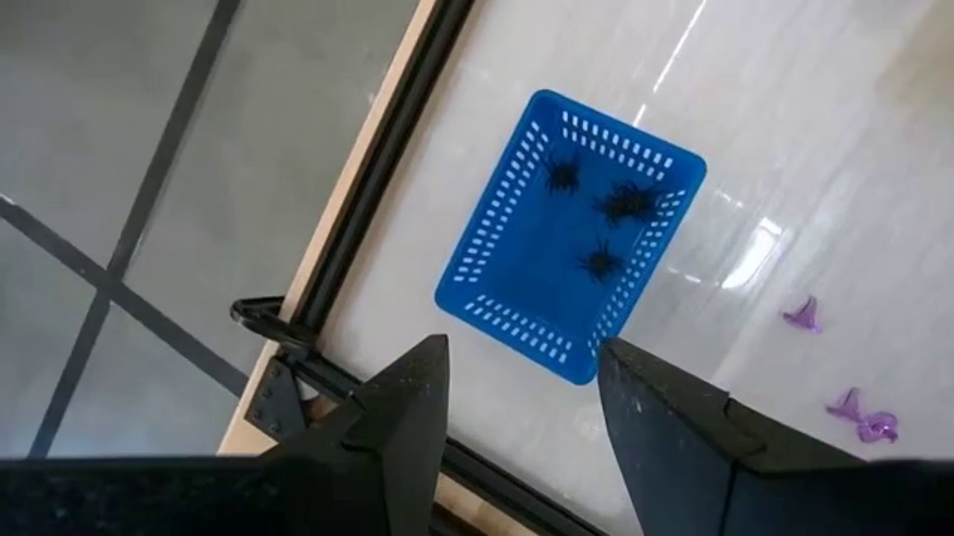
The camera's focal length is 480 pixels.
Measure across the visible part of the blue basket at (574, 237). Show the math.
Real size: about 15.1 cm
Edge pixels: (511, 347), (624, 124)
Size in the image = sqrt((624 - 511)^2 + (347 - 124)^2) = 250 px
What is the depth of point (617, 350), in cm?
9.6
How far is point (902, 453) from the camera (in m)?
0.301
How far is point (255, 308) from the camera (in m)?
0.394
